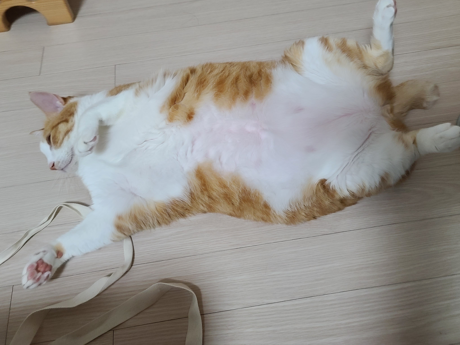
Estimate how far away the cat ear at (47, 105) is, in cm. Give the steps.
Opposite edges: (29, 94), (65, 102)
Real size ≈ 6.0 cm
Apparent size = sqrt((65 - 29)^2 + (102 - 94)^2) = 37 px
Focal length ≈ 410 px
Depth = focal length * real size / apparent size = 410 * 6.0 / 37 = 66.5 cm
